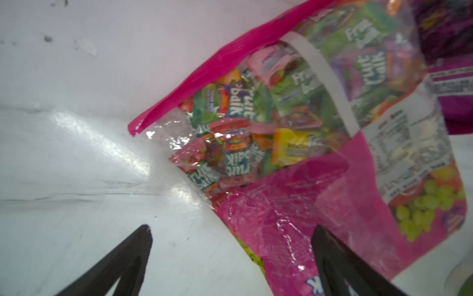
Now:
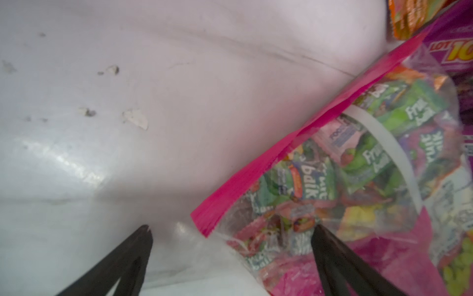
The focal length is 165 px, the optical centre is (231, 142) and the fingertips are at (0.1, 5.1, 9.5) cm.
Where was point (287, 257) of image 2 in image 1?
[225, 178]
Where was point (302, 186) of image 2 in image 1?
[228, 104]
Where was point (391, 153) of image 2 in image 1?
[320, 74]
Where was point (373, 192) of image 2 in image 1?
[307, 117]
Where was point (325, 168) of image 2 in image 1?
[253, 89]
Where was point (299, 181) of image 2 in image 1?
[226, 101]
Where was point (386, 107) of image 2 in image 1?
[328, 31]
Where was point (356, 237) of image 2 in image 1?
[291, 162]
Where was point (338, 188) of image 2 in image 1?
[270, 112]
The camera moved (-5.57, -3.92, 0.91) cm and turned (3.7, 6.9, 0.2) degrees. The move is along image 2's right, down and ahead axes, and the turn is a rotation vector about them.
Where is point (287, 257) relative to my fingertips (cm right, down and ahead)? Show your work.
In image 1: (225, 178)
Lens distortion: small
Corrected for the turn = (225, 178) rotated by (-3.7, -6.9, -0.2) degrees = (205, 190)
Disparity in x = 205 - 287 = -82 px
Pixels from centre = 205 - 231 = -26 px
Depth = (focal length × move right - pixels from centre × move ahead) / disparity = (165 × (-5.57) - (-26) × 0.91) / (-82) = (-919.05 - (-23.66)) / (-82) = -895.39 / (-82) = 10.9 cm
Right of the camera ≈ 3.7 cm
Down from the camera ≈ 7.1 cm
From the fingertips = (right, down, depth) - fingertips = (3.7, 7.1, 10.9) - (0.1, 5.1, 9.5) = (3.6, 2.0, 1.4) cm
Is that point where the fingertips would close? no
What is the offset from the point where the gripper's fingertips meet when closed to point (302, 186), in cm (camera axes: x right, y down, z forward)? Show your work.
In image 1: (228, 104)
Lens distortion: small
Corrected for the turn = (228, 104) rotated by (-3.7, -6.9, -0.2) degrees = (208, 115)
Disparity in x = 208 - 302 = -94 px
Pixels from centre = 208 - 231 = -23 px
Depth = (focal length × move right - pixels from centre × move ahead) / disparity = (165 × (-5.57) - (-23) × 0.91) / (-94) = (-919.05 - (-20.93)) / (-94) = -898.12 / (-94) = 9.6 cm
Right of the camera = (x - centre x) × depth / focal length = (302 - 231) × 9.6 / 165 = 4.1 cm
Down from the camera = (y - centre y) × depth / focal length = (186 - 142) × 9.6 / 165 = 2.6 cm
From the fingertips = (right, down, depth) - fingertips = (4.1, 2.6, 9.6) - (0.1, 5.1, 9.5) = (4.0, -2.5, 0.1) cm
Is that point where the fingertips would close? no
